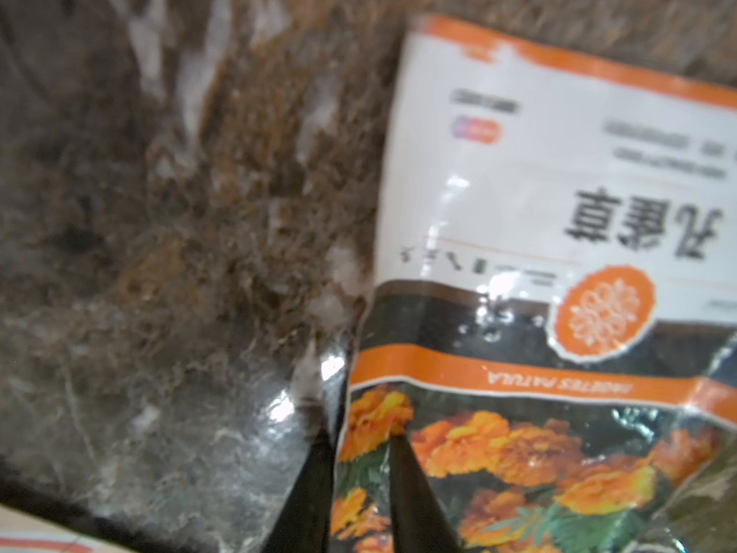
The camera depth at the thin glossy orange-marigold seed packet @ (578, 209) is 65 millimeters.
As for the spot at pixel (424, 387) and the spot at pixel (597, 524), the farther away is the spot at pixel (597, 524).
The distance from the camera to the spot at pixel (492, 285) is 70 millimeters.
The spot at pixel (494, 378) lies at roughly 82 millimeters from the camera.
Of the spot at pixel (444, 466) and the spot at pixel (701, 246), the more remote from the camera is the spot at pixel (444, 466).
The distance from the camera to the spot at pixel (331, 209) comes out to 65 millimeters.
